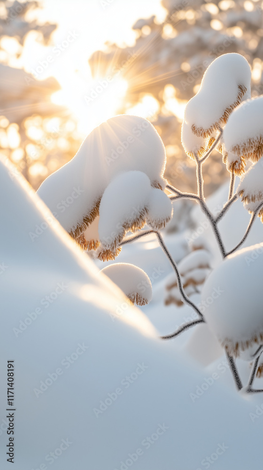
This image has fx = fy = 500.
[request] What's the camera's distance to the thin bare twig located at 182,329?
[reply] 0.448 m
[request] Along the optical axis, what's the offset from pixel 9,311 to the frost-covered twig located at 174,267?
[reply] 0.151 m
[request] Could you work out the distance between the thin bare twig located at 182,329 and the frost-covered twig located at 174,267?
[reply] 0.059 m
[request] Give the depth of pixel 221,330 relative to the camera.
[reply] 0.325 m
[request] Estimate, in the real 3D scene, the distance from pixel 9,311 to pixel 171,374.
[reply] 0.117 m
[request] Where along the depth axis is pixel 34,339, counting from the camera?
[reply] 0.315 m
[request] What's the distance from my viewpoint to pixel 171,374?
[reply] 0.337 m
